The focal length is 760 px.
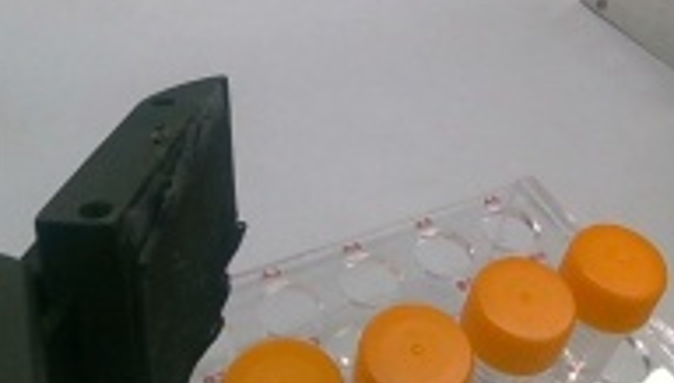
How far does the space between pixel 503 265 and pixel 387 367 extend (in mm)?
33

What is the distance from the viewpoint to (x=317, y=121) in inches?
14.22

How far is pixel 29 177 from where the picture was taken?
32.1 centimetres

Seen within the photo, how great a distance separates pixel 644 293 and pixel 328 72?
26.0 centimetres

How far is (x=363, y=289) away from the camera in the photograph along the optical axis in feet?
0.69

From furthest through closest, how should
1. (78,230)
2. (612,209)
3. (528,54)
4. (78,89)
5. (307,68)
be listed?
(528,54)
(307,68)
(78,89)
(612,209)
(78,230)

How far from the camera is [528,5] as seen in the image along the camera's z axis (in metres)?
0.45

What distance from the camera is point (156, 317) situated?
0.08 meters

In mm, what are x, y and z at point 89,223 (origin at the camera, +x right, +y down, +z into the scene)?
(-22, 3, 71)

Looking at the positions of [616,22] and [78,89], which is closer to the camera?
[78,89]

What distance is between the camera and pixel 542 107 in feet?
1.26

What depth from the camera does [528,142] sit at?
36.5 centimetres

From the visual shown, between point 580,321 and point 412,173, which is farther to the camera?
point 412,173

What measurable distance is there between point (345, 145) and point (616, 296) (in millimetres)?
212

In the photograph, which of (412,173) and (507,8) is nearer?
(412,173)

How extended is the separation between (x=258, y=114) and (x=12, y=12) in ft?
0.48

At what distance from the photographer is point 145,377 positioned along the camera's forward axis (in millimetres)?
78

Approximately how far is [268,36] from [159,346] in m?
0.34

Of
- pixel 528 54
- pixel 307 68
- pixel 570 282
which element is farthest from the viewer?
pixel 528 54

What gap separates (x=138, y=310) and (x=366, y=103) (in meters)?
0.30

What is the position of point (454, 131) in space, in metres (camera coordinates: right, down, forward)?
(0.057, -0.029, 0.365)

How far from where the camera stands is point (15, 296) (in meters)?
0.07

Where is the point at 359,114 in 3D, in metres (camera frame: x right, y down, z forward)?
(0.011, -0.038, 0.368)
